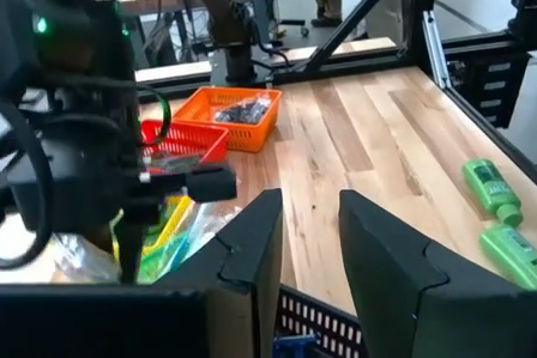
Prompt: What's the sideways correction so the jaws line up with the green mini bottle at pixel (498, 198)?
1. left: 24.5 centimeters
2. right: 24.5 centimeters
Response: 2. right: 24.5 centimeters

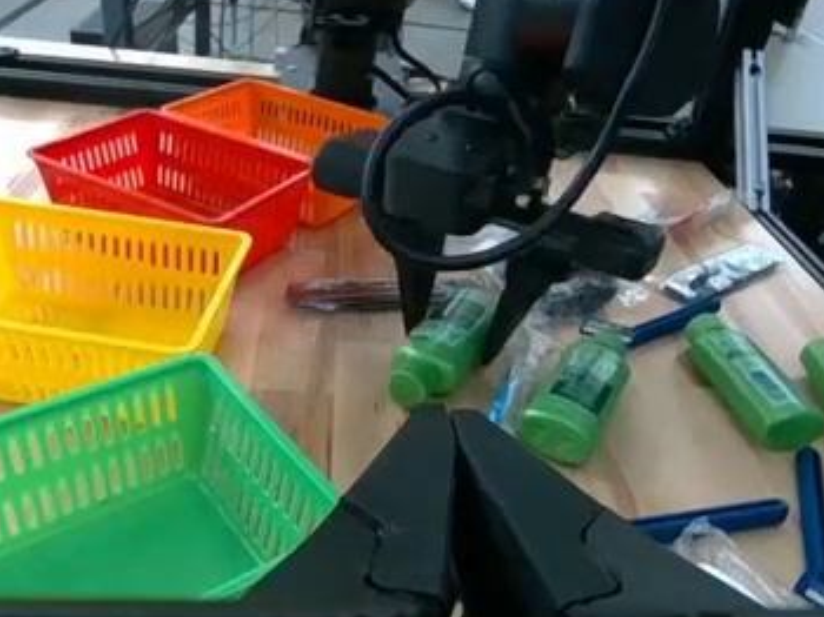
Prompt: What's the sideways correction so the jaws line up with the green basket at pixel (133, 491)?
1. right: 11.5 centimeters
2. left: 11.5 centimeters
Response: 2. left: 11.5 centimeters

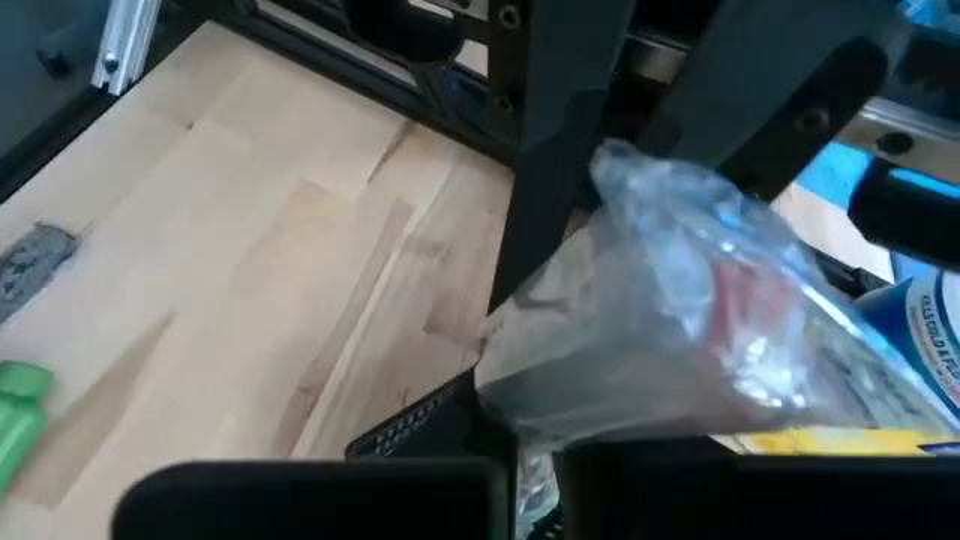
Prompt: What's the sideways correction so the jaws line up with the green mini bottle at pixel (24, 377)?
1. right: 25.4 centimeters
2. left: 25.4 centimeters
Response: 2. left: 25.4 centimeters

